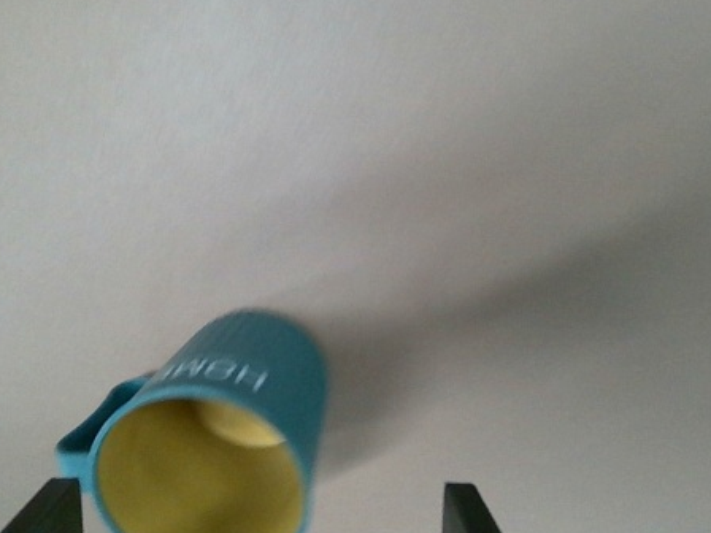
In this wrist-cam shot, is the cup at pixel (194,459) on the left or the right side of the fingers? Left, I think.
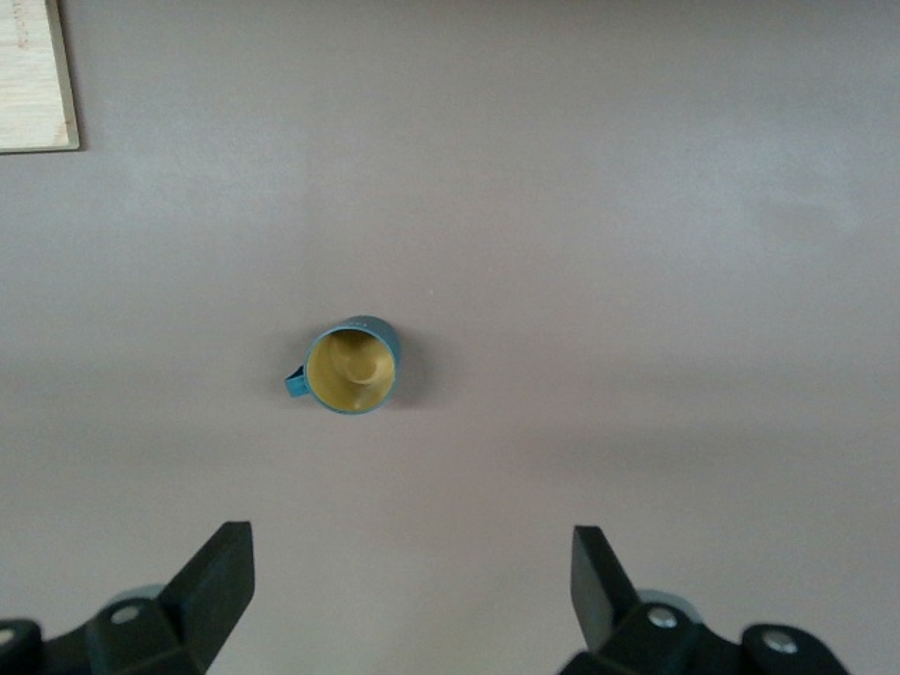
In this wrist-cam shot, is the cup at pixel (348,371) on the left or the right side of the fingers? Left, I think.
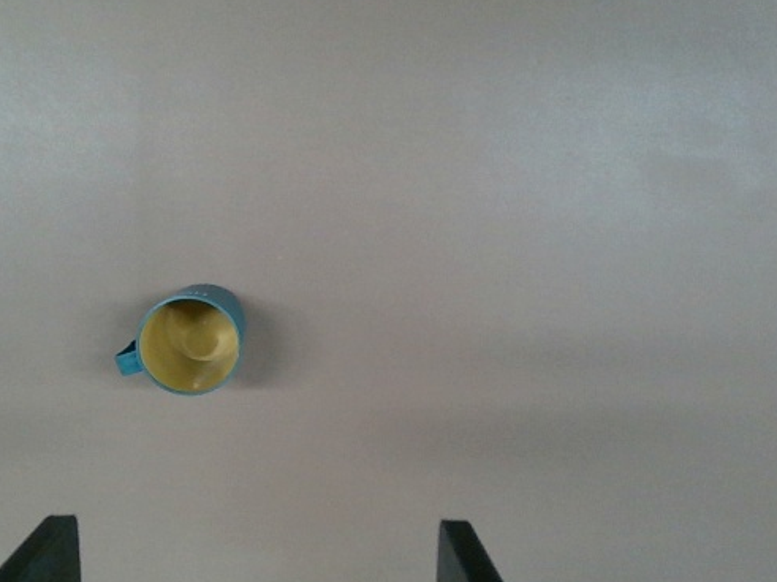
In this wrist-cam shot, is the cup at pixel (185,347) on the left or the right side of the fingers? Left, I think.
